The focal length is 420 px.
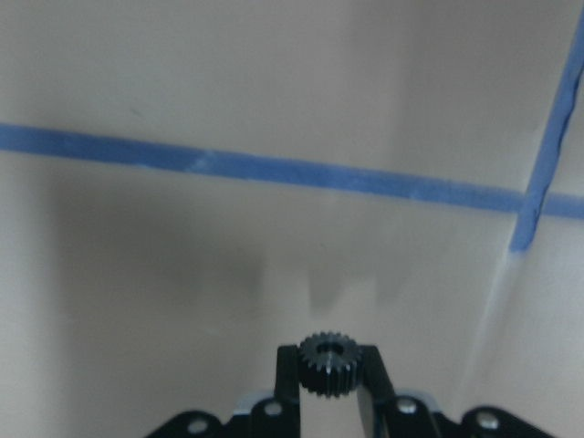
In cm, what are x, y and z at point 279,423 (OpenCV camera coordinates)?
(-0.4, 5.1, 10.7)

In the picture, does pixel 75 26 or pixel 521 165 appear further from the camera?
pixel 521 165

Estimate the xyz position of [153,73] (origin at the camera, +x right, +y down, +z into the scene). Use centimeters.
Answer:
(-5.1, -5.3, 15.3)

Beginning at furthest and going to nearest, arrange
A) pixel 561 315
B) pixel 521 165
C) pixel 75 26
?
pixel 561 315, pixel 521 165, pixel 75 26

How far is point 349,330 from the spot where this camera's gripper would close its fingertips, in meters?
0.04

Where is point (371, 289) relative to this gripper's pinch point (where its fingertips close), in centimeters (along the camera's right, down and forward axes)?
(2.2, -2.7, 2.8)

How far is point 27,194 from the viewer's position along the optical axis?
0.16m

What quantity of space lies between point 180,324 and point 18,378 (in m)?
0.08

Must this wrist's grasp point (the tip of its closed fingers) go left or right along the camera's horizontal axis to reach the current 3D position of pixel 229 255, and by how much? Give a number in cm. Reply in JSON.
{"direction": "left", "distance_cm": 4.0}

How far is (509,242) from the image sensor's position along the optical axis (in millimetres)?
186

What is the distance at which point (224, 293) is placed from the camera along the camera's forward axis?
18.3 cm

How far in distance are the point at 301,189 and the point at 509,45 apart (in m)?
0.10

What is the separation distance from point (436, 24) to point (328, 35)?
40 mm

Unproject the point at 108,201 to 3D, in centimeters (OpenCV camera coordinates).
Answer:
(-7.3, -0.8, 16.6)

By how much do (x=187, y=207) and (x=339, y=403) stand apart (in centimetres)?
12.1

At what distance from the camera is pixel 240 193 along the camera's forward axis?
0.17 metres

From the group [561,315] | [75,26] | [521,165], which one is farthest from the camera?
[561,315]

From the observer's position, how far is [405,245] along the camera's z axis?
18.2 cm

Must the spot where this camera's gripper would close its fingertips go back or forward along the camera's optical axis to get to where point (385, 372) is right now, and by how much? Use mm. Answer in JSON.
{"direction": "back", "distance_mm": 24}

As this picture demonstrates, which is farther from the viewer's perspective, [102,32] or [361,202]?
[361,202]

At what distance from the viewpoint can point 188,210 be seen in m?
0.17

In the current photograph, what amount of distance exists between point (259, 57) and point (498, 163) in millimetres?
105

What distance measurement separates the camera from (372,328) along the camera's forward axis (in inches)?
7.65

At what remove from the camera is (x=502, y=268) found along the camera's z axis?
190 mm

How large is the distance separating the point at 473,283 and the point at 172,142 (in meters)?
0.14

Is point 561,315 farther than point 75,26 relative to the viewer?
Yes

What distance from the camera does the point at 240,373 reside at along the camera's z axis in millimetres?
197
